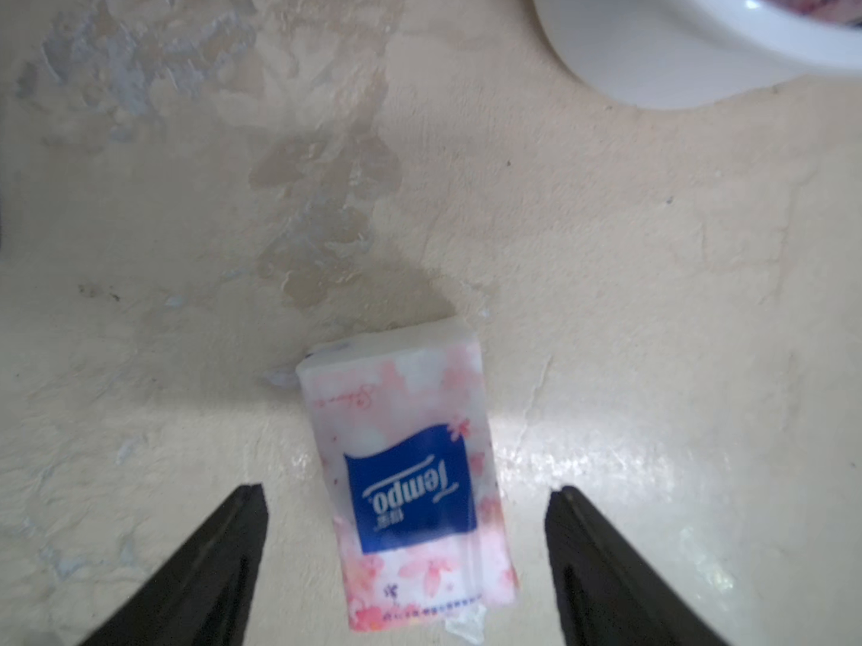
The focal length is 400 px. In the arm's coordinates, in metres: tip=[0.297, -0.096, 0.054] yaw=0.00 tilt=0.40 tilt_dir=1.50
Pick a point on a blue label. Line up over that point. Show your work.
Blue label: at (410, 484)
Going straight down, the gripper lands at: (409, 481)
Error right in the picture ≈ 0.000 m
Error up in the picture ≈ 0.000 m
Picture right, in the arm's axes = (cos(yaw), sin(yaw)) = (cos(0.00), sin(0.00)) = (1.000, 0.000)
Picture up, in the arm's axes = (-sin(yaw), cos(yaw)) = (0.000, 1.000)
Move = error right · picture right + error up · picture up = 0.000 · (1.000, 0.000) + 0.000 · (0.000, 1.000) = (0.000, 0.000) m
New position = tip + move = (0.297, -0.096) + (0.000, 0.000) = (0.297, -0.096) m
Distance to move = √(0.000² + 0.000²) = 0.000 m
Lined up to begin with (within 0.02 m)? 0.000 < 0.02, so yes
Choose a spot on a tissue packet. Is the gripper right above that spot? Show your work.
Tissue packet: at (390, 388)
Going straight down, the gripper lands at: (409, 481)
Error right in the picture ≈ -0.005 m
Error up in the picture ≈ 0.024 m
Picture right, in the arm's axes = (cos(yaw), sin(yaw)) = (cos(0.00), sin(0.00)) = (1.000, 0.000)
Picture up, in the arm's axes = (-sin(yaw), cos(yaw)) = (0.000, 1.000)
Move = error right · picture right + error up · picture up = -0.005 · (1.000, 0.000) + 0.024 · (0.000, 1.000) = (-0.005, 0.024) m
New position = tip + move = (0.297, -0.096) + (-0.005, 0.024) = (0.292, -0.072) m
Distance to move = √((-0.005)² + 0.024²) = 0.025 m
Lined up (within 0.02 m)? 0.025 ≥ 0.02, so no
